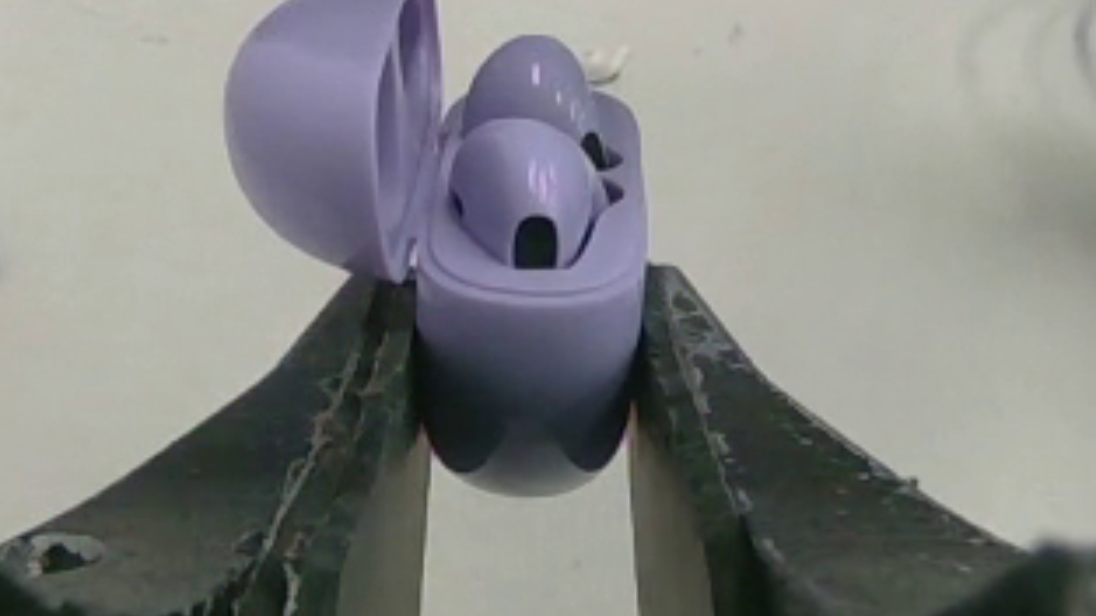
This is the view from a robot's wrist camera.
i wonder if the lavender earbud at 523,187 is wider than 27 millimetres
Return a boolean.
False
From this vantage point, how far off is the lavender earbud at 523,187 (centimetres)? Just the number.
12.0
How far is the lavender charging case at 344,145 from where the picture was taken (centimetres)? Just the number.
11.5
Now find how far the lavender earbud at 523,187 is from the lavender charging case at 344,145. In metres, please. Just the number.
0.016
